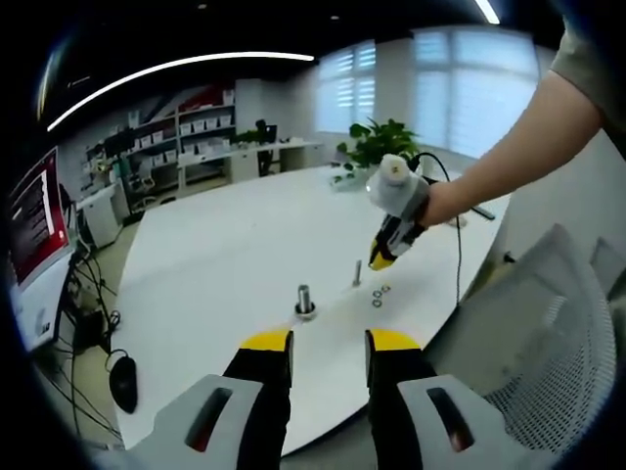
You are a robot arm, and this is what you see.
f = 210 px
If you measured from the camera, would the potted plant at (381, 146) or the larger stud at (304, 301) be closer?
larger stud

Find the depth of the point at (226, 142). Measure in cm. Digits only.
275.1

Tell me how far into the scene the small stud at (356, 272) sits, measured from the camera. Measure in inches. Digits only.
16.2

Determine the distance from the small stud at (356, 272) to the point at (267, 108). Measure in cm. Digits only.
557.1

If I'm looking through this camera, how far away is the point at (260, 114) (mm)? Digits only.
4451

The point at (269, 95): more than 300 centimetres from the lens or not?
Yes

